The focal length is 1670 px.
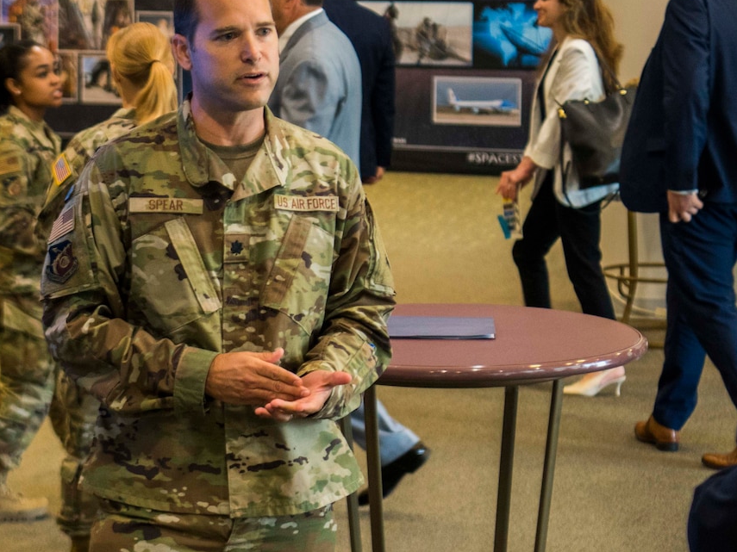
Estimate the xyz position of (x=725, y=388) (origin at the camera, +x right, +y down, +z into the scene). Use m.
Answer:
(1.46, 0.47, 6.98)

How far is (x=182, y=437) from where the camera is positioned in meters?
2.48

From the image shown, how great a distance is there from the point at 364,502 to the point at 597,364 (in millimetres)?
2582

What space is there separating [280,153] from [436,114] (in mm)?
11015

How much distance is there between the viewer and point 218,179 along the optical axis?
250 centimetres

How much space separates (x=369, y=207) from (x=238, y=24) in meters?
0.40

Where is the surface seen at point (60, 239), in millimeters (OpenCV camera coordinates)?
(-474, -56, 2555)

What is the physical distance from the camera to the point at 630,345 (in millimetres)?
3007

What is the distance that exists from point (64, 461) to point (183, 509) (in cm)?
226

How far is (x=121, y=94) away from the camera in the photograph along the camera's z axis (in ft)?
13.3

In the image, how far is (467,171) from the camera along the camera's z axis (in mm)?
13580

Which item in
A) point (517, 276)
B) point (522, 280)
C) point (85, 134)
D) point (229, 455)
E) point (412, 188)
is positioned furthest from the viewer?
point (412, 188)

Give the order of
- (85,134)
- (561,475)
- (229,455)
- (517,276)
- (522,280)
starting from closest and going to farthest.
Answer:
(229,455) → (85,134) → (561,475) → (522,280) → (517,276)

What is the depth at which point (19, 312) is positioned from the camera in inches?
190

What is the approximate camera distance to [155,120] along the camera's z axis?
2.58 m

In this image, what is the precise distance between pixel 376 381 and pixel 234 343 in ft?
0.99

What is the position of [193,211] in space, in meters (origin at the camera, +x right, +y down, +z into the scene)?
(-0.26, -0.10, 2.50)

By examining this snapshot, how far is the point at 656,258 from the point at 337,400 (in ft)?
20.5

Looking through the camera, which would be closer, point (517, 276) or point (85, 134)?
point (85, 134)

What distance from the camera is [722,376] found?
5728mm

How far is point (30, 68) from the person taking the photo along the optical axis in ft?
15.8

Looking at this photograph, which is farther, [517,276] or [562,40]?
[517,276]

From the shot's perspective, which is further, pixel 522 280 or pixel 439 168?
pixel 439 168
